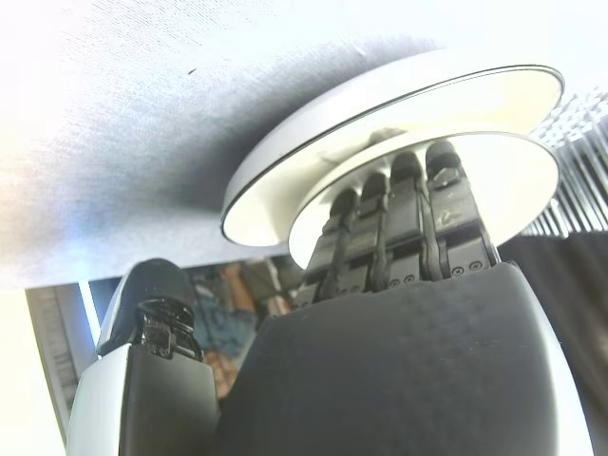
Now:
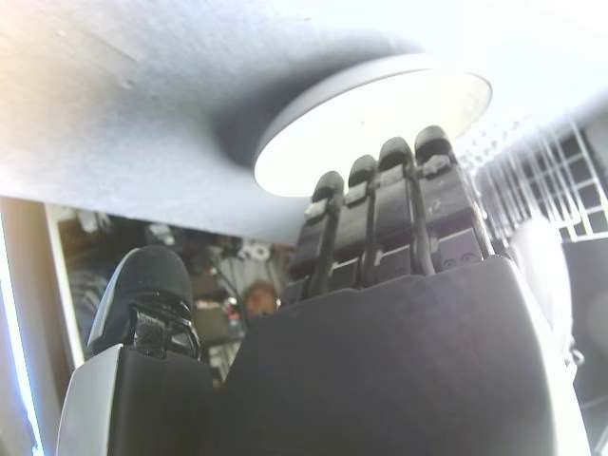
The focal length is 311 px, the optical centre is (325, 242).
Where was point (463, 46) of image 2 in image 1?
[505, 17]
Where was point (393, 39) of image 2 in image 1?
[367, 50]
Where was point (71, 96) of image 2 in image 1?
out of view
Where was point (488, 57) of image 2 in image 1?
[563, 17]
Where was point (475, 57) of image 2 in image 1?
[537, 25]
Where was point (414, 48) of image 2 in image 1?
[414, 49]
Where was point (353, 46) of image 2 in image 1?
[304, 80]
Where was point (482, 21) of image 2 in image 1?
out of view
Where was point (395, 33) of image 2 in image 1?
[367, 41]
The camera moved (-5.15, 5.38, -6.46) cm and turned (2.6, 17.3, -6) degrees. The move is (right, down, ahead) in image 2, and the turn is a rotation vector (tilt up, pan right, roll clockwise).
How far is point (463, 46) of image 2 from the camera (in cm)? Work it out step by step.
Same point in image 1: (505, 17)
Lens distortion: small
Corrected for the turn = (505, 17) rotated by (-2.6, -17.3, 6) degrees = (410, 75)
Parallax in x = 410 - 463 = -53 px
Pixels from centre = 410 - 325 = 85 px
Depth = (focal length * move right - pixels from centre * move ahead) / parallax = (311 * (-5.15) - 85 * (-6.46)) / (-53) = (-1601.65 - (-549.1)) / (-53) = -1052.55 / (-53) = 19.9 cm
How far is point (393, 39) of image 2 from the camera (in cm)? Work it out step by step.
Same point in image 1: (367, 50)
Lens distortion: small
Corrected for the turn = (367, 50) rotated by (-2.6, -17.3, 6) degrees = (291, 70)
Parallax in x = 291 - 393 = -102 px
Pixels from centre = 291 - 325 = -34 px
Depth = (focal length * move right - pixels from centre * move ahead) / parallax = (311 * (-5.15) - (-34) * (-6.46)) / (-102) = (-1601.65 - 219.64) / (-102) = -1821.29 / (-102) = 17.9 cm
